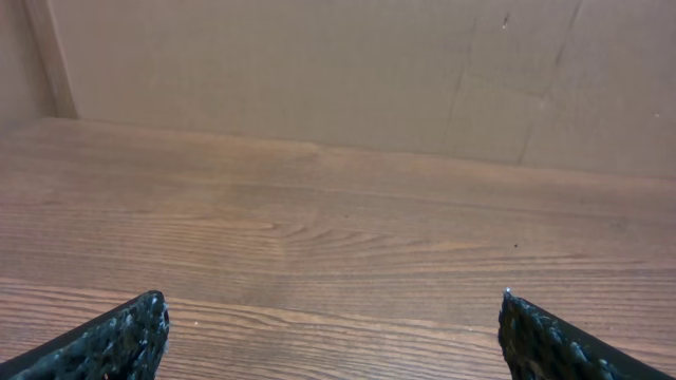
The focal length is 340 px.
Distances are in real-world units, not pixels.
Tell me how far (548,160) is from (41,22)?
892 millimetres

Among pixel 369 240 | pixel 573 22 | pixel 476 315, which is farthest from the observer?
pixel 573 22

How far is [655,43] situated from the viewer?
0.524 m

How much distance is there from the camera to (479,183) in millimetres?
542

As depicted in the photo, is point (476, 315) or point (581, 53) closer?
point (476, 315)

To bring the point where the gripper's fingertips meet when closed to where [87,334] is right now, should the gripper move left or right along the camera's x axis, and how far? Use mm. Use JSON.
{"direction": "left", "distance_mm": 49}

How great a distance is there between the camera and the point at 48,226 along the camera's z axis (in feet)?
1.198

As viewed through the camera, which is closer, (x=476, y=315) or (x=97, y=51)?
(x=476, y=315)

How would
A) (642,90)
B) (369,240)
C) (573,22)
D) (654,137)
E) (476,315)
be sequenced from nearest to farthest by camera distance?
(476,315) → (369,240) → (573,22) → (642,90) → (654,137)

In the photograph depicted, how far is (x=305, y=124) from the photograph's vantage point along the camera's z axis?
2.000ft

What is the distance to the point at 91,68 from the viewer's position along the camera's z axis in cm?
58.0

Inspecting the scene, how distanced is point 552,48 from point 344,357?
0.553 metres

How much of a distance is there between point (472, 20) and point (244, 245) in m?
0.466

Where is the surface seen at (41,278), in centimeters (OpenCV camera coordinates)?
(-26.7, 7.9, 30.4)

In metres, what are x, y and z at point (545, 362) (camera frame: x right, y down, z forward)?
(0.046, 0.038, 0.076)

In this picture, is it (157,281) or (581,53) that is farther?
(581,53)

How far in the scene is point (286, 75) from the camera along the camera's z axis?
0.571 metres

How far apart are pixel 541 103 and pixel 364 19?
327 mm

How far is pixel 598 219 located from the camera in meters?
0.477

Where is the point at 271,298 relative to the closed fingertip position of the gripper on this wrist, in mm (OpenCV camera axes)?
(-59, 63, 212)

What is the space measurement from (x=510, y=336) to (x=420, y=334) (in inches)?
8.50

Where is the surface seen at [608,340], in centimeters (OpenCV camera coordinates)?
(23.7, 13.2, 29.9)

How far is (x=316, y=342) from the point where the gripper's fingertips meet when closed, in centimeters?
19.9

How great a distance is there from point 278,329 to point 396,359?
97mm

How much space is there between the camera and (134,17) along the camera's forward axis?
1.765 ft

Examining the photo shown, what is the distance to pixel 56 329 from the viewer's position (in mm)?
263

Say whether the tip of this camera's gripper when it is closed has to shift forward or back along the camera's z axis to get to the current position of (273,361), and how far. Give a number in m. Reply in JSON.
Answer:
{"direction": "forward", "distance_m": 0.161}
